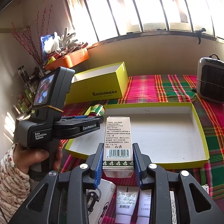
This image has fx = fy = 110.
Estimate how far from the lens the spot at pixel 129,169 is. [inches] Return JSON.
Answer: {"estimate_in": 3.4}
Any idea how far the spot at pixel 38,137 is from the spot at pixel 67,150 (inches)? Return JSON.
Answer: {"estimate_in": 4.7}
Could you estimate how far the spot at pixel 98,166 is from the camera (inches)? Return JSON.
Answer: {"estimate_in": 3.1}
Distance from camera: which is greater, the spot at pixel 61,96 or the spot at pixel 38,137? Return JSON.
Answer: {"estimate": "spot at pixel 61,96"}
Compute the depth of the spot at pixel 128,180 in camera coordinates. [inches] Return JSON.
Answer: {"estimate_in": 6.0}
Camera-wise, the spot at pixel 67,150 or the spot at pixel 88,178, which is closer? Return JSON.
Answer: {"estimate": "spot at pixel 88,178"}
